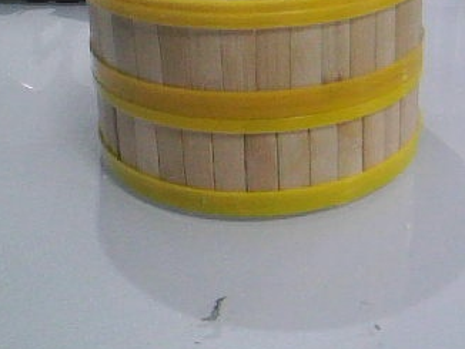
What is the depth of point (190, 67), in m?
0.372
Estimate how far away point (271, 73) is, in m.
0.371
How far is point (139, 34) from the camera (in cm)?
37.8
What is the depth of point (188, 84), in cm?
37.6
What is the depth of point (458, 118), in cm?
52.0
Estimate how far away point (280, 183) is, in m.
0.393
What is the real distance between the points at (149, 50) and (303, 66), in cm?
8.4
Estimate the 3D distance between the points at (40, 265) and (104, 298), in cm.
4.8
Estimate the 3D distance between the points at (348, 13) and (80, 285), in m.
0.196
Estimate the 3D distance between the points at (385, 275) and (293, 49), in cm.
12.7
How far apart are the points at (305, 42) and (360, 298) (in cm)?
13.3
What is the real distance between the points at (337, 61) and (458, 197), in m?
0.118
